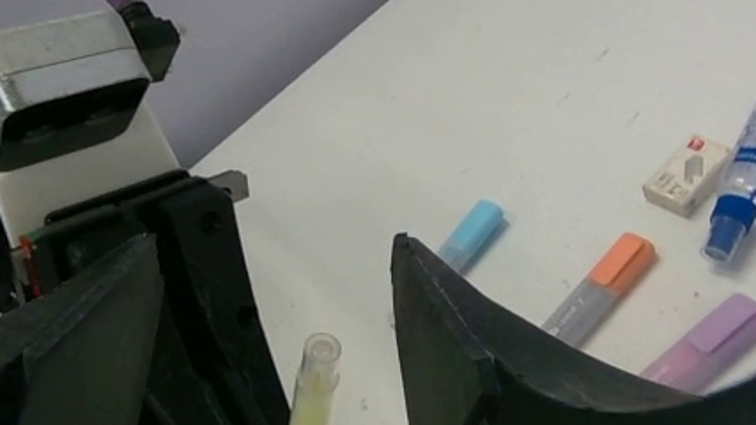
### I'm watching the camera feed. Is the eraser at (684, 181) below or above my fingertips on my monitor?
above

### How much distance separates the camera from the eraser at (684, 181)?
45.5 cm

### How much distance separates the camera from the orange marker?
43.6 cm

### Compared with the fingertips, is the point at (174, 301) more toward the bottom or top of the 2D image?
bottom

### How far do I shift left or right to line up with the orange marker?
right by 21.2 cm

